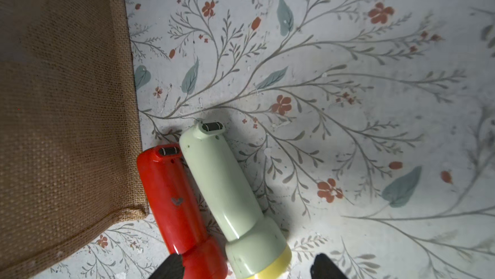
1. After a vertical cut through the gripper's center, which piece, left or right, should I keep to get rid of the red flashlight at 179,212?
right
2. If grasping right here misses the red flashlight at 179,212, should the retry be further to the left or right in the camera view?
left
